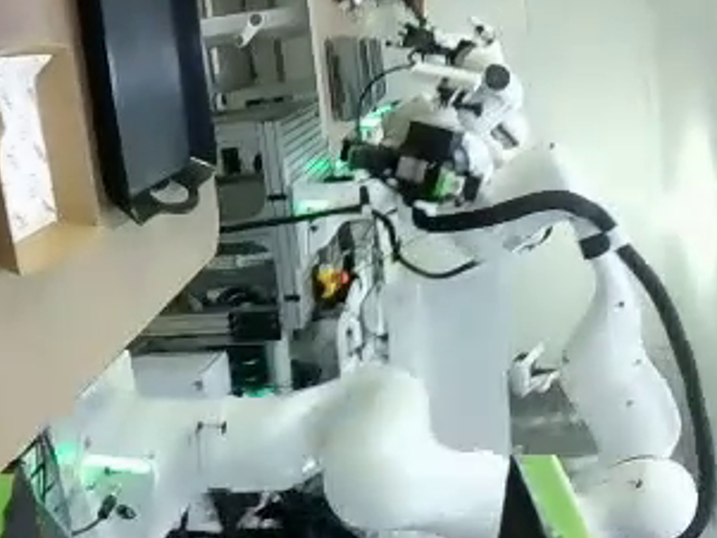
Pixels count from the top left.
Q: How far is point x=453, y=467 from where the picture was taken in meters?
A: 0.89 m
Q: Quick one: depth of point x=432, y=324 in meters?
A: 2.82 m
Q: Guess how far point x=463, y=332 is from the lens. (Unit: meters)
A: 2.85 m
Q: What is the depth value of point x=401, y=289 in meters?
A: 2.94 m
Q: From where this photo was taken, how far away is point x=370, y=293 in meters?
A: 2.99 m
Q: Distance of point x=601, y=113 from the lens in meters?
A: 4.69 m
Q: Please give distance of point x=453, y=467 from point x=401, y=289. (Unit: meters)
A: 2.05 m
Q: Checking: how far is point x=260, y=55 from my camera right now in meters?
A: 2.66 m
